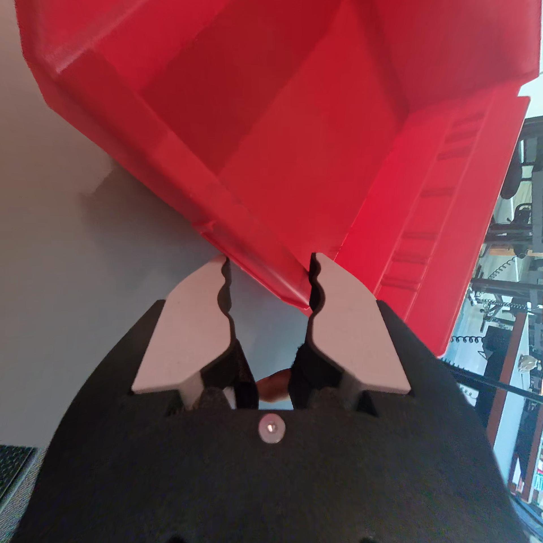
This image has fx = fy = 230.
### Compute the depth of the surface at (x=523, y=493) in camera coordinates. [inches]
About 57.9 inches.

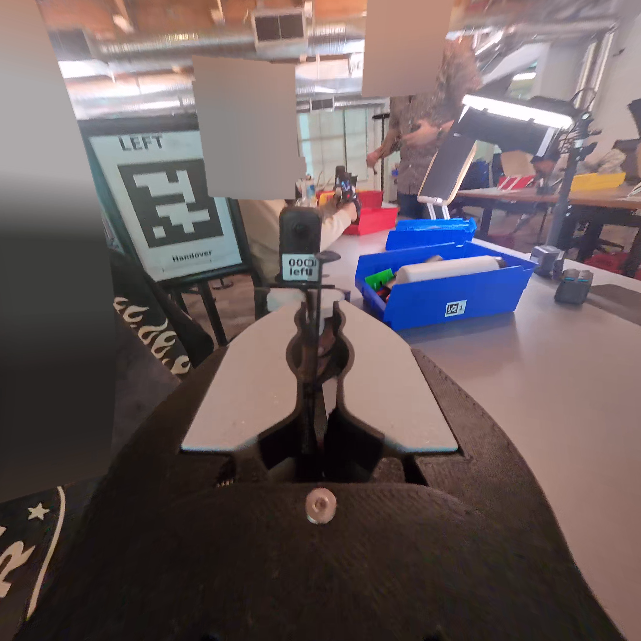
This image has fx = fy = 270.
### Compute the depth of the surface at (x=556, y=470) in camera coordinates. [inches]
About 10.6 inches.

